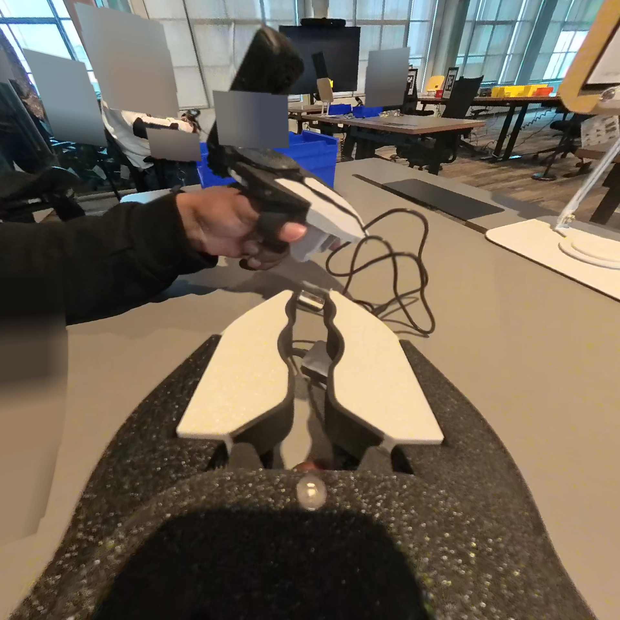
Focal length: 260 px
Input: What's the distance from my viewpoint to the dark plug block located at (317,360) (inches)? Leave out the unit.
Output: 8.4
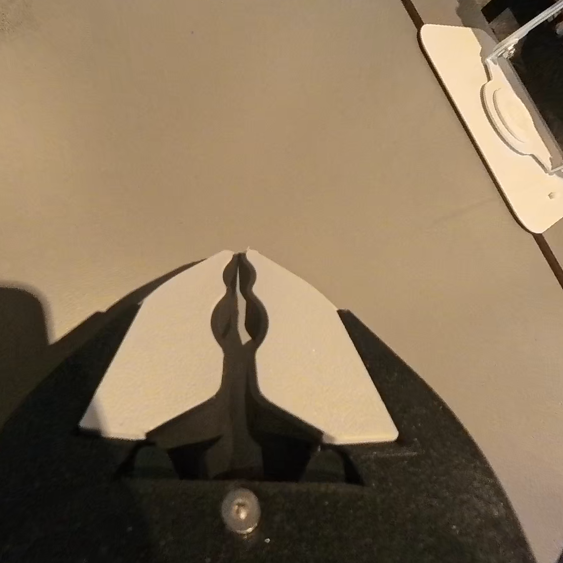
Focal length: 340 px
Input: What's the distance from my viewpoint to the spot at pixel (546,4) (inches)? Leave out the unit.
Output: 49.6
